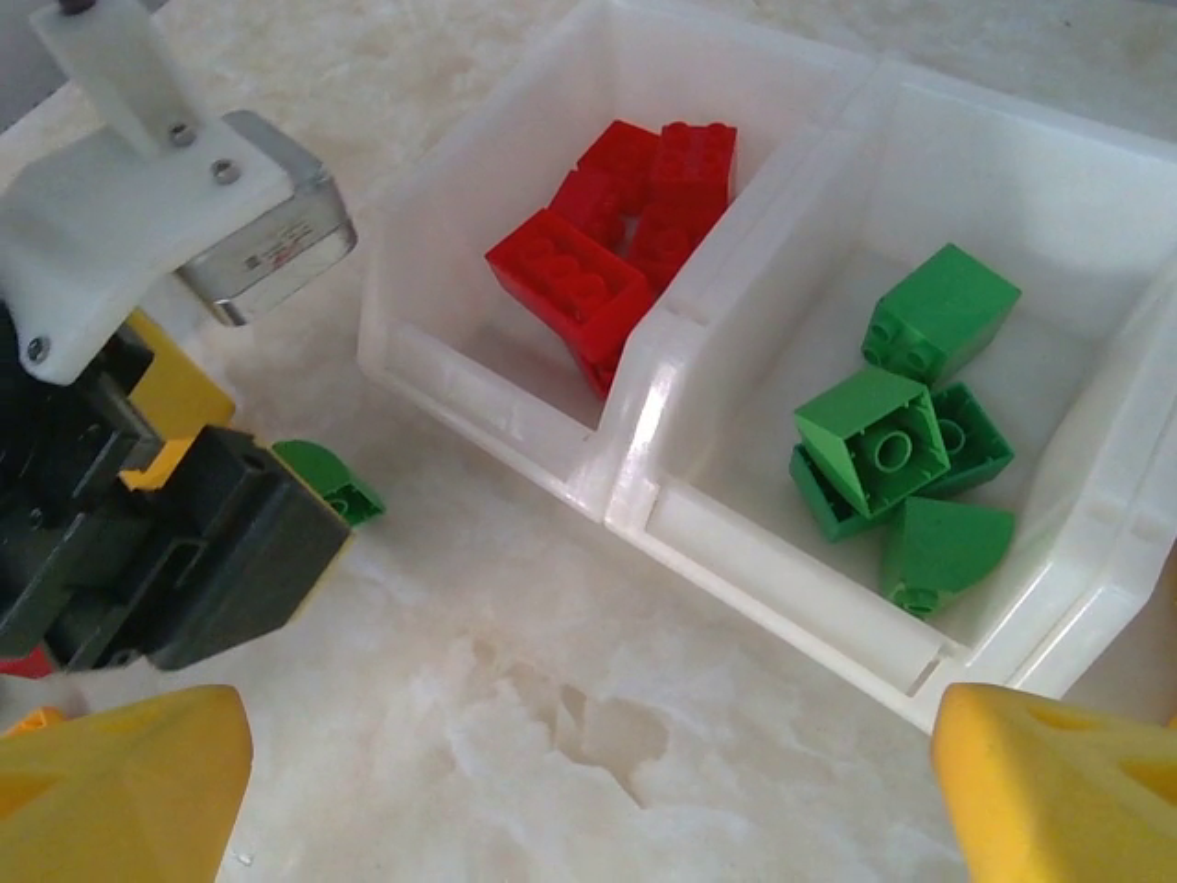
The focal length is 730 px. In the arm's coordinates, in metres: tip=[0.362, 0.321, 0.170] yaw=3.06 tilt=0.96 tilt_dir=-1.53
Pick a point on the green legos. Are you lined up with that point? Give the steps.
Green legos: at (911, 442)
Spot straight below the gripper: (672, 795)
Gap right in the picture: about 0.082 m
Gap up in the picture: about 0.096 m
Picture right, in the arm's axes = (cos(yaw), sin(yaw)) = (cos(3.06), sin(3.06)) = (-0.997, 0.082)
Picture up, in the arm's axes = (-sin(yaw), cos(yaw)) = (-0.082, -0.997)
Move = gap right * picture right + gap up * picture up = 0.082 * (-0.997, 0.082) + 0.096 * (-0.082, -0.997) = (-0.090, -0.089) m
Goal = tip + move = (0.362, 0.321) + (-0.090, -0.089) = (0.272, 0.232) m
Length of the move = sqrt((-0.090)^2 + (-0.089)^2) = 0.127 m
Lined up (within 0.02 m)? 0.127 >= 0.02, so no
